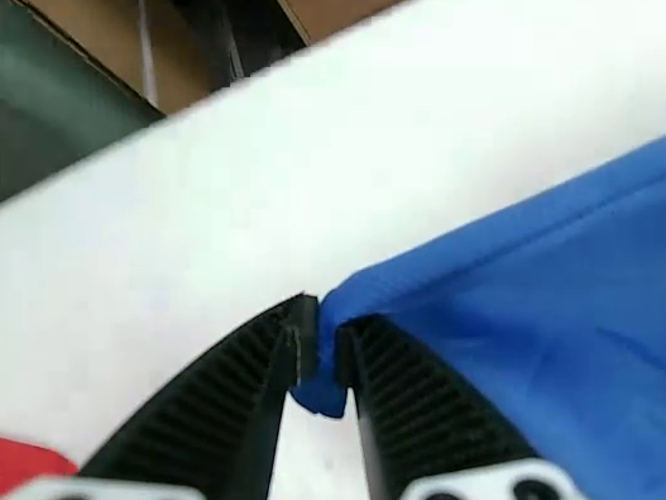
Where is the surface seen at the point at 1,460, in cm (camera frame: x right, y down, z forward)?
(-22.0, 13.9, 39.3)

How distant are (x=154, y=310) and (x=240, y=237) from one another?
0.253 feet

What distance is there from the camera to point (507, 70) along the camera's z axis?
0.362 meters

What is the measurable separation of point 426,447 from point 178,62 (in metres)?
1.773

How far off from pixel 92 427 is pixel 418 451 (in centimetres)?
34.8

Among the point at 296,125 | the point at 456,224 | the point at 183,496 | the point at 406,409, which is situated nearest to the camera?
the point at 183,496

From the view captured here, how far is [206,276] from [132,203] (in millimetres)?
102

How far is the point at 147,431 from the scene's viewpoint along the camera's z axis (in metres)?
0.090

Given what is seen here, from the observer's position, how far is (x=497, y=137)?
34.7 centimetres

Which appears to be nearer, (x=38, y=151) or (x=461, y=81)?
(x=461, y=81)

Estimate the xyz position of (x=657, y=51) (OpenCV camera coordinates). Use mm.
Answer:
(191, -117, 328)

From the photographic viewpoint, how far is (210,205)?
0.414 metres

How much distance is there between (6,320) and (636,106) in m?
0.461

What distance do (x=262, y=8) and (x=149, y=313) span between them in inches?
64.90

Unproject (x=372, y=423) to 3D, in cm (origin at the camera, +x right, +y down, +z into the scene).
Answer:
(0.6, 2.8, 9.5)

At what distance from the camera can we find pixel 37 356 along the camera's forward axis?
0.422 meters

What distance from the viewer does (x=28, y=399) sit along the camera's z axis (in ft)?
1.344

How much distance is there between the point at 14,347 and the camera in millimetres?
434

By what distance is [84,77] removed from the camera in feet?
4.028

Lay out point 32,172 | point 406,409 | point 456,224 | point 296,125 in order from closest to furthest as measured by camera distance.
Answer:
1. point 406,409
2. point 456,224
3. point 296,125
4. point 32,172

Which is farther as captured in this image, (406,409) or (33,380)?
(33,380)

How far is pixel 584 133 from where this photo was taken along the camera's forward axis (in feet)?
1.072

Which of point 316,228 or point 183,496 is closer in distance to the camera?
point 183,496
